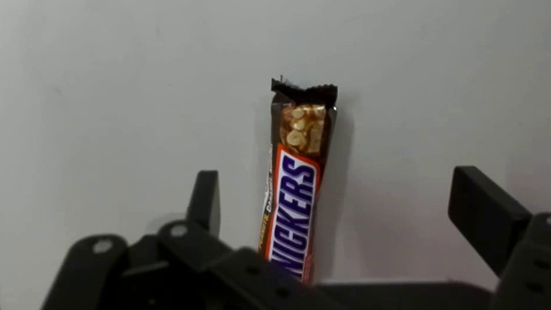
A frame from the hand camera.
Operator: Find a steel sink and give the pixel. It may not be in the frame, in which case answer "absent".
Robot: absent
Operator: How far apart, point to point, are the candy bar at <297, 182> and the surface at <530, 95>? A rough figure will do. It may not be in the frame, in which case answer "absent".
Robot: 13 cm
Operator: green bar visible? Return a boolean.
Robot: false
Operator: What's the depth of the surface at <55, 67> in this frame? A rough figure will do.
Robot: 22 cm
